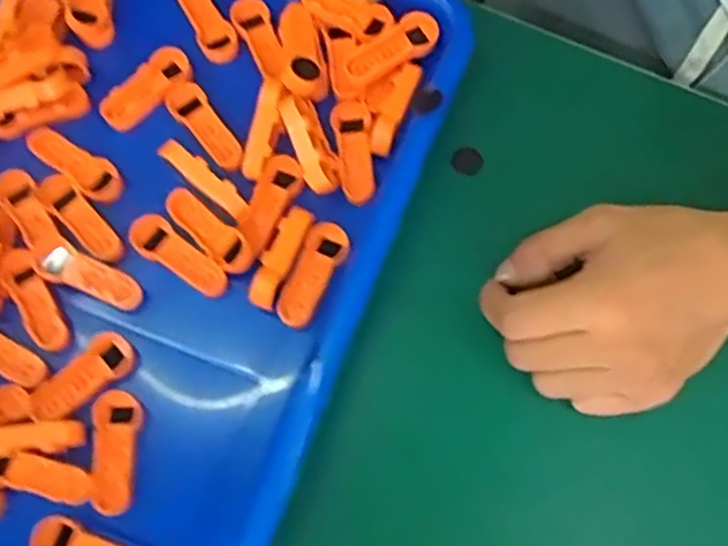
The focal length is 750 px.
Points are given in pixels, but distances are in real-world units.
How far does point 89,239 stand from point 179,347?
0.231 ft

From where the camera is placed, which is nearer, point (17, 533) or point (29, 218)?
point (17, 533)

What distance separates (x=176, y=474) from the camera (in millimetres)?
323

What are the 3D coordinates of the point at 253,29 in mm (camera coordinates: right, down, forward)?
(-57, -127, 388)

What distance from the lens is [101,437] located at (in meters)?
0.32

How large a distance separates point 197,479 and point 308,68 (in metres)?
0.20

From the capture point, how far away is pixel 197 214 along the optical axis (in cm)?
35.4

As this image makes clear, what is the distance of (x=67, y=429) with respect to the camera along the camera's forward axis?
1.046ft

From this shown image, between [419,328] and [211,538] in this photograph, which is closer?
[211,538]

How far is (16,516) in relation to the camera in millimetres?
317

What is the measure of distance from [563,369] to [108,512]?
20.1cm

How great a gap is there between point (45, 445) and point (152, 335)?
6.3 cm

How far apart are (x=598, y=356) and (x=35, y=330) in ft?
0.82

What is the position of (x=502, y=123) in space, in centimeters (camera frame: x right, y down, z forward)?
(7.5, -8.0, 40.2)

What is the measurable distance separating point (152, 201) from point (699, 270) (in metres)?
0.25

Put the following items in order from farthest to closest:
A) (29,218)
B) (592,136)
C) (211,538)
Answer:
(592,136), (29,218), (211,538)

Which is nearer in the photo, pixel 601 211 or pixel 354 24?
pixel 601 211

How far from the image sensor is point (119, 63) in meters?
0.38

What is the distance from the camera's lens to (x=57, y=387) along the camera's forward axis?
0.33 meters

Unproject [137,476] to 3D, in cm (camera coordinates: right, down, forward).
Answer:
(-9.8, 8.8, 32.4)

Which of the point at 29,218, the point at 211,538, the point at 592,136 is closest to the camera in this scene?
the point at 211,538

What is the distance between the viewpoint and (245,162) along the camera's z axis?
360 millimetres

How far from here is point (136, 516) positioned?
31.8 centimetres
